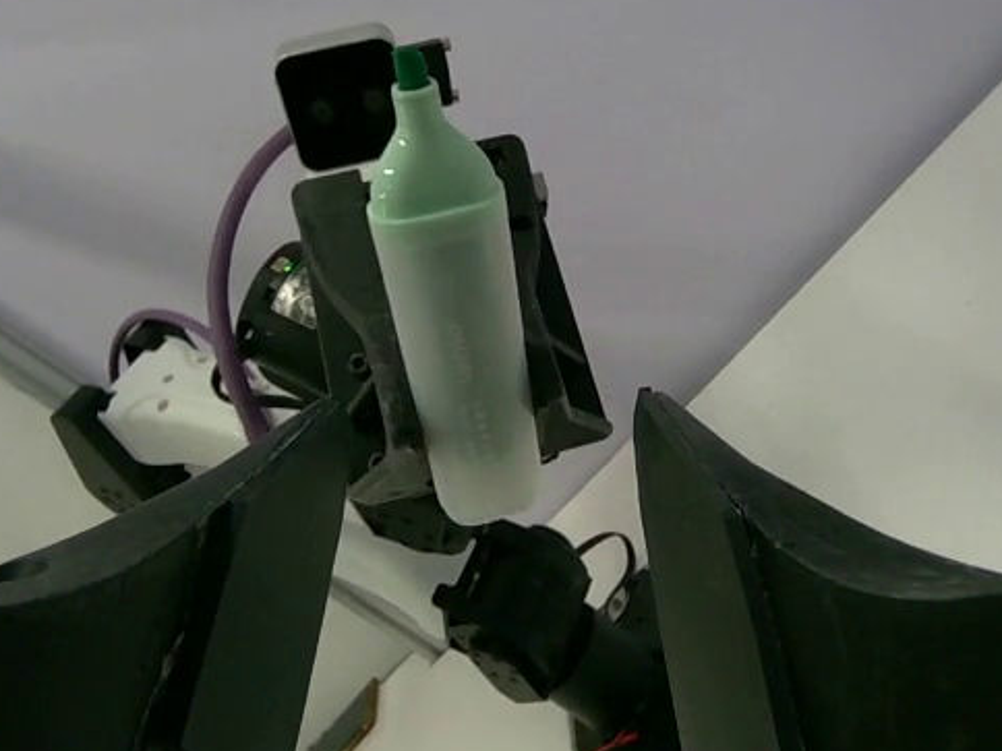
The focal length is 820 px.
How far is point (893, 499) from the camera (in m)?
0.45
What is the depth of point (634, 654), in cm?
50.1
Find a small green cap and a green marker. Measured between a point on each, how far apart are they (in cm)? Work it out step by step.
Small green cap: at (413, 71), depth ≈ 14.0 cm
Green marker: at (439, 228), depth ≈ 14.3 cm
Offset across the image ≈ 2.7 cm
Depth offset = 14.3 - 14.0 = 0.3 cm
Total distance = sqrt(offset across the image^2 + depth offset^2) = sqrt(2.7^2 + 0.3^2) = 2.7 cm
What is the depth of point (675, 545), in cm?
11.0
